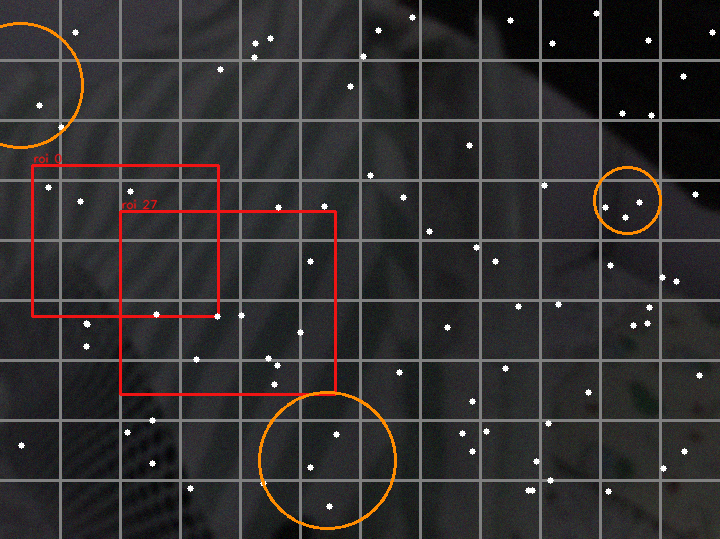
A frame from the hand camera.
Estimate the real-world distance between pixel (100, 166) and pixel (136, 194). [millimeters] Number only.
24
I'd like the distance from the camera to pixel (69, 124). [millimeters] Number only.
174
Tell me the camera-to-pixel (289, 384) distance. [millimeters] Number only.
106
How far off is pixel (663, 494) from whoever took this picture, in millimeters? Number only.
370
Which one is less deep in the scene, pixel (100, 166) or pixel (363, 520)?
pixel (363, 520)
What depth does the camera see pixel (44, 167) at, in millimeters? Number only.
176
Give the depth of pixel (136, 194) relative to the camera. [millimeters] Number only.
162
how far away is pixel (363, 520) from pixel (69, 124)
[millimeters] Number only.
178
